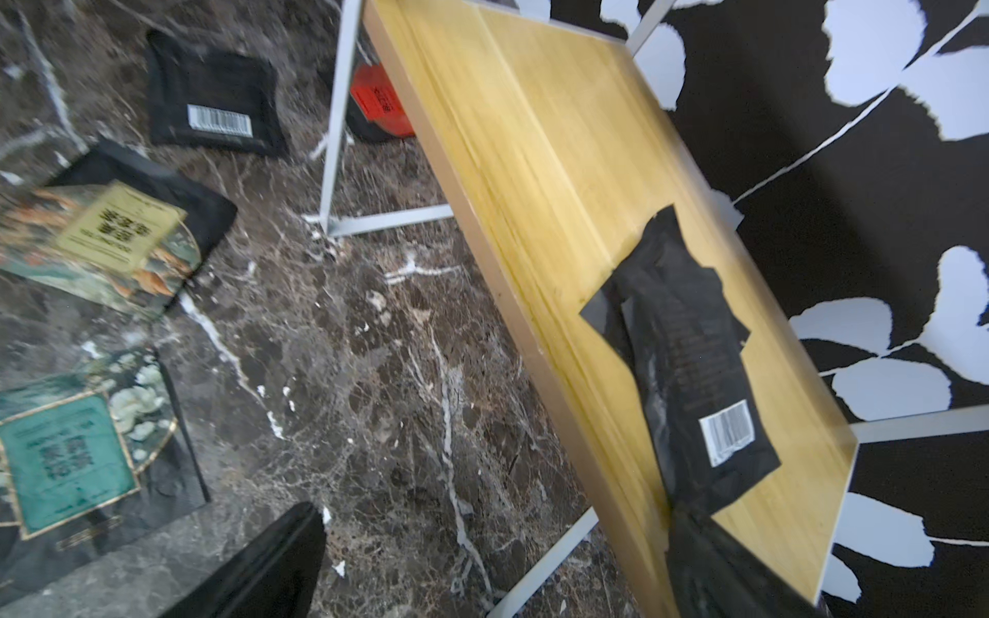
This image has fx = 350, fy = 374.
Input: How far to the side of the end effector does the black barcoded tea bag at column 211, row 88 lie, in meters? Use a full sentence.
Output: In the left-right direction, the black barcoded tea bag at column 211, row 88 is displaced from the claw by 0.209 m to the left.
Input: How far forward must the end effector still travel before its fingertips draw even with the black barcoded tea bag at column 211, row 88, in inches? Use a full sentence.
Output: Along the tool axis, the black barcoded tea bag at column 211, row 88 sits beyond the tool tip by 9.3 in.
